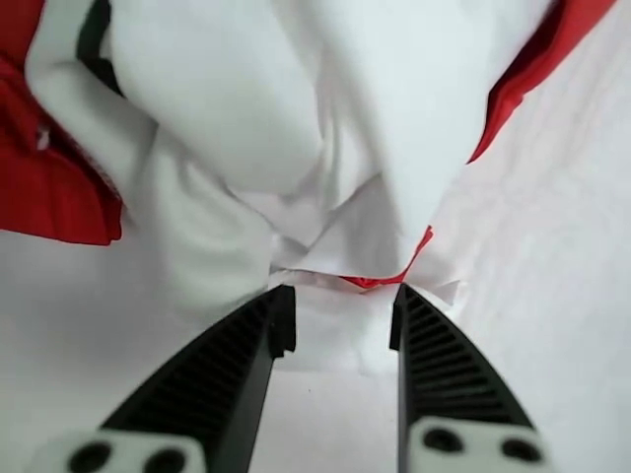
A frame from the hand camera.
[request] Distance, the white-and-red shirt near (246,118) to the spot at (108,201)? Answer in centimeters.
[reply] 8.0 cm
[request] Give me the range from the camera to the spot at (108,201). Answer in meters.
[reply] 0.151 m
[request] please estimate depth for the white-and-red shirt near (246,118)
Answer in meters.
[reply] 0.094 m
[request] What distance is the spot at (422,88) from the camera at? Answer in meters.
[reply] 0.095 m
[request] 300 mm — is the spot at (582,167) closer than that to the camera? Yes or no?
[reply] yes
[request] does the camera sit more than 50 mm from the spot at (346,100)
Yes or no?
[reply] yes
